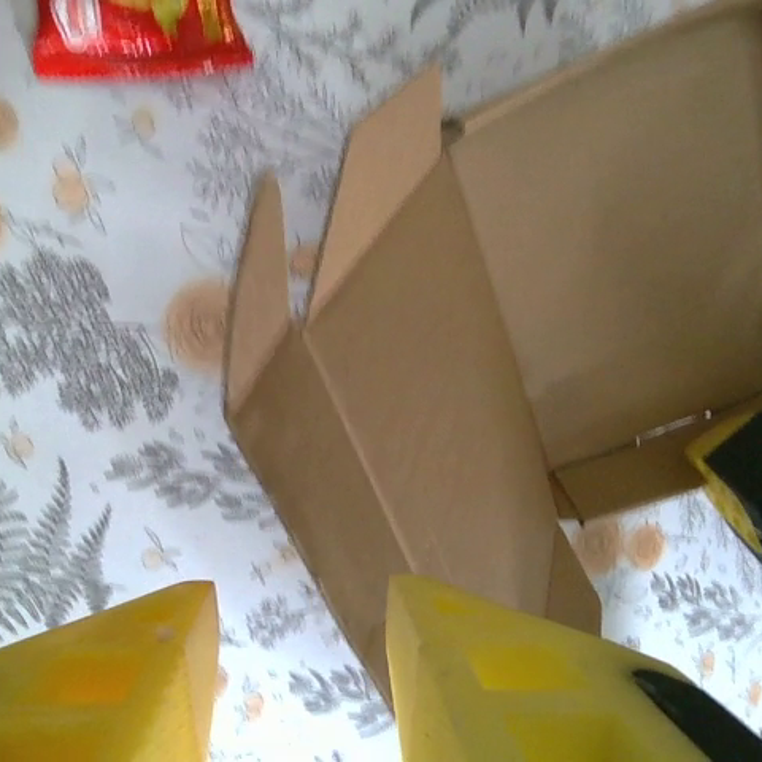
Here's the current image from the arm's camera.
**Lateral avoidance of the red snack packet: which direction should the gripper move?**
right

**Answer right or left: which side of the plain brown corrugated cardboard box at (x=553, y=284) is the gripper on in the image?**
left

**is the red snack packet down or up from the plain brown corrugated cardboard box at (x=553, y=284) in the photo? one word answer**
up

